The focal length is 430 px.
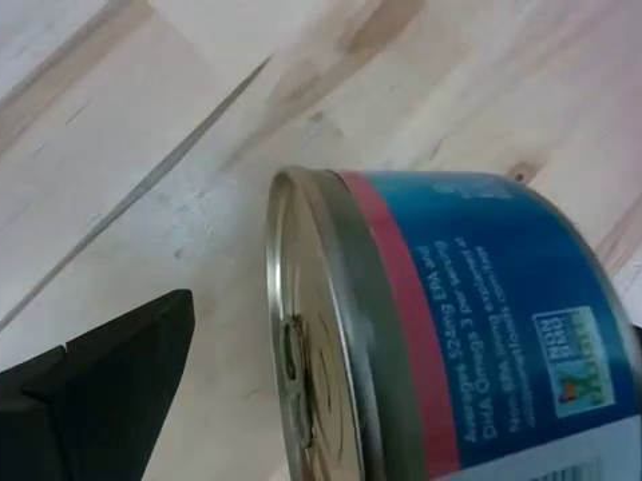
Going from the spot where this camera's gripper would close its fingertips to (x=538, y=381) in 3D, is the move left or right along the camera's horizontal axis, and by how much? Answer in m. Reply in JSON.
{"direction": "right", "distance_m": 0.017}

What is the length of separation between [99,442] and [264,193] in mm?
79

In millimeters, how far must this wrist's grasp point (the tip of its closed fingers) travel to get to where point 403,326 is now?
54

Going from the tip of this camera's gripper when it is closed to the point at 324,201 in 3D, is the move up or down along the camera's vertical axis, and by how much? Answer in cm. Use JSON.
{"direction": "up", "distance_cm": 2.3}

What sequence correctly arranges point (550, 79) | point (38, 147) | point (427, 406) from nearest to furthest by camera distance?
point (427, 406)
point (38, 147)
point (550, 79)

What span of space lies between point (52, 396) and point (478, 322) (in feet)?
0.19

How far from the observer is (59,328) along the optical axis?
121mm

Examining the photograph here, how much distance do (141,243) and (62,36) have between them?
0.06m

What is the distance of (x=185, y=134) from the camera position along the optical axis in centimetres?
12.7

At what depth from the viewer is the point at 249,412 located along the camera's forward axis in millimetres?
128

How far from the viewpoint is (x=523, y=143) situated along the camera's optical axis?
0.14m

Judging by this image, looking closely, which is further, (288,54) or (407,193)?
(288,54)

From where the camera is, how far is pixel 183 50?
0.420ft

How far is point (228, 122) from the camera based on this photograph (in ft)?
0.42

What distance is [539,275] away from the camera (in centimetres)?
5.9

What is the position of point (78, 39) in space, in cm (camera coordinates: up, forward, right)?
(5.8, 12.4, -7.0)

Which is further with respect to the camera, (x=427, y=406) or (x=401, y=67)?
(x=401, y=67)

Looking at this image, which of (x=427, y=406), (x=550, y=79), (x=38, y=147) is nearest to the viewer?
(x=427, y=406)

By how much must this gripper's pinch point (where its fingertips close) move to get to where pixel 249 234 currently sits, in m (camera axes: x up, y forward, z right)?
(0.019, 0.020, -0.031)

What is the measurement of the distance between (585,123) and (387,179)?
0.11 metres

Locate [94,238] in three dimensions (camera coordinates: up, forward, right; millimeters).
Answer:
(1, 123, -65)

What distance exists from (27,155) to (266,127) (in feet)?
0.22

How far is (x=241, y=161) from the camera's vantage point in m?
0.13

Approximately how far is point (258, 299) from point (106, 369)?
0.06 meters

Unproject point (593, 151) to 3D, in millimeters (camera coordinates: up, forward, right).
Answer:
(30, 147, 93)

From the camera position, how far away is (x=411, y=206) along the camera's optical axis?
65mm

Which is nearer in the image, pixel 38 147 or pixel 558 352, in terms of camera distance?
pixel 558 352
